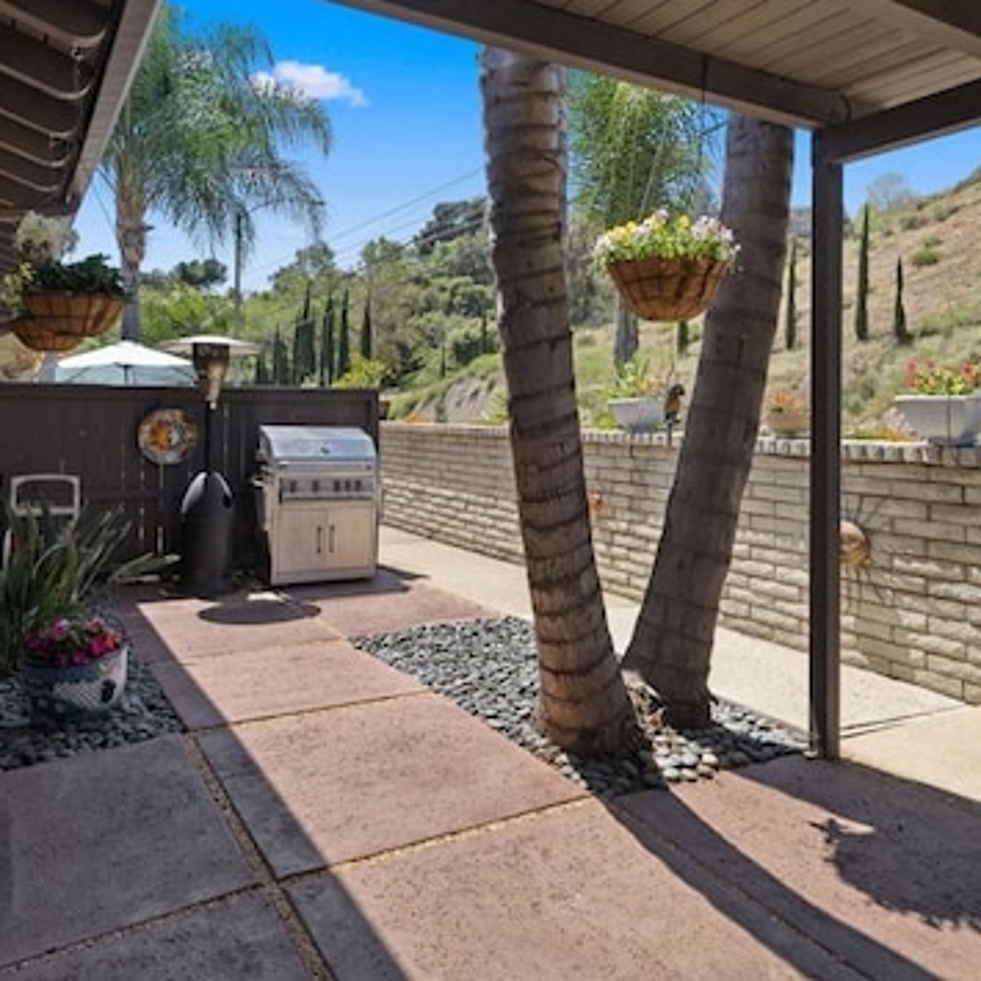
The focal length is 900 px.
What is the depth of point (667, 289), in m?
2.916
